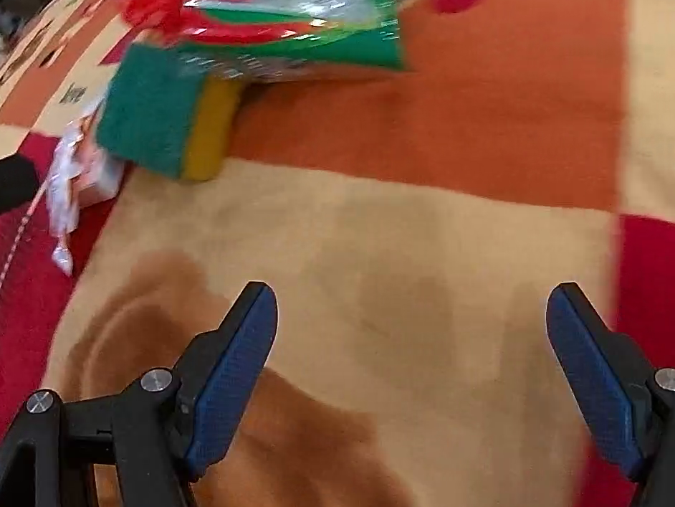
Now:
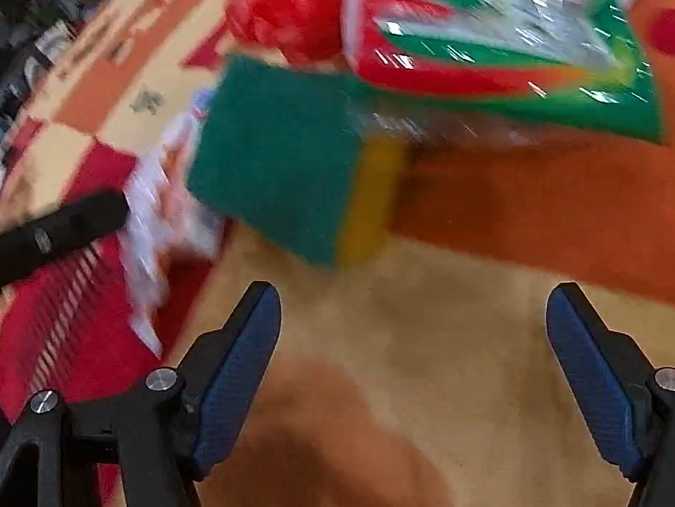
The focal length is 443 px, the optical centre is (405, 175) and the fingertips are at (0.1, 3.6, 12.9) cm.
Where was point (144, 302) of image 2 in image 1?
[62, 240]
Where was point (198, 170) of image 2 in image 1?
[103, 129]
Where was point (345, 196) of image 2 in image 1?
[189, 125]
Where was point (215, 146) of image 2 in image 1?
[114, 110]
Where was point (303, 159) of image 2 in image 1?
[166, 108]
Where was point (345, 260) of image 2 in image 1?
[192, 171]
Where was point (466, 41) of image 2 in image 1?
[264, 11]
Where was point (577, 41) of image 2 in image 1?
[345, 5]
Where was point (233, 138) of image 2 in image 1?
[125, 102]
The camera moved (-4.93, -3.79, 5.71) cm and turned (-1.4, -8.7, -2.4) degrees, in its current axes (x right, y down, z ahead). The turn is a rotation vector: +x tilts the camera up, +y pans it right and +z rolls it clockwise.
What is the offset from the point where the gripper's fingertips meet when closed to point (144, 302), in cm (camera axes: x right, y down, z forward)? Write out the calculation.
Same point in image 1: (62, 240)
Lens distortion: too large to triangulate
Estimated depth ~ 17.4 cm
Right of the camera ~ -12.1 cm
Down from the camera ~ 5.9 cm
Offset = (right, down, depth) - fingertips = (-12.1, 5.9, 17.4) - (0.1, 3.6, 12.9) = (-12.2, 2.3, 4.5) cm
If I closed now, would that point be between the fingertips? no
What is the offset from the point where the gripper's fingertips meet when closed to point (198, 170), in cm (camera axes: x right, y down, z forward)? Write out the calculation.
Same point in image 1: (103, 129)
Lens distortion: too large to triangulate
Estimated depth ~ 18.3 cm
Right of the camera ~ -9.2 cm
Down from the camera ~ -0.2 cm
Offset = (right, down, depth) - fingertips = (-9.2, -0.2, 18.3) - (0.1, 3.6, 12.9) = (-9.3, -3.8, 5.4) cm
If I closed now, would that point be between the fingertips? no
